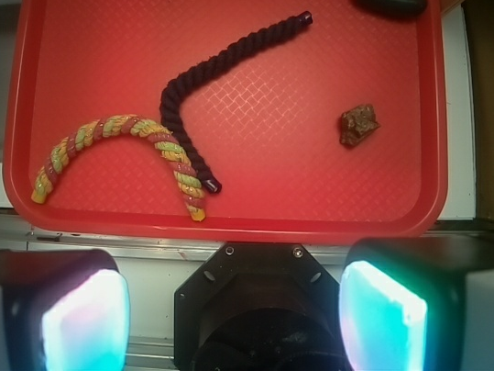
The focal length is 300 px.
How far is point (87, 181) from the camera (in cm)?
27.4
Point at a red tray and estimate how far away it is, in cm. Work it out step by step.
Position in the image: (112, 27)
Opposite edges: (11, 87), (443, 87)
Size in pixels = 443 − 11 = 432 px
True size ≈ 40.2 cm
Depth = focal length × true size ÷ size in pixels = 300 × 40.2 ÷ 432 = 27.9 cm
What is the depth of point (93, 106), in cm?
28.0
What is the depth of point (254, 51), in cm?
28.4
